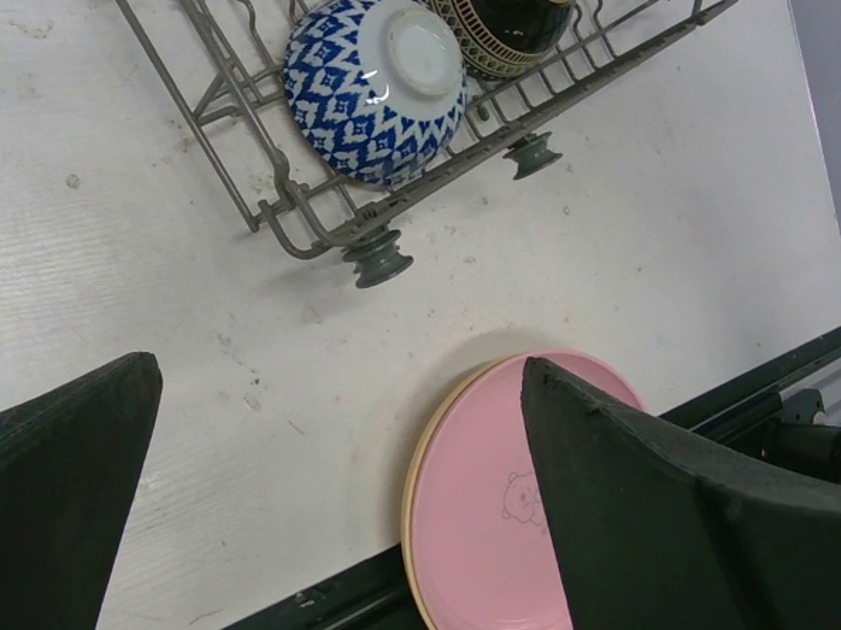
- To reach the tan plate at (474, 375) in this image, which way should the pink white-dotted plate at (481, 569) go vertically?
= up
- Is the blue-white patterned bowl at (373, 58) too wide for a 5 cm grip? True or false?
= True.
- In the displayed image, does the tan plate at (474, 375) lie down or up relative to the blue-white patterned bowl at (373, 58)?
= down
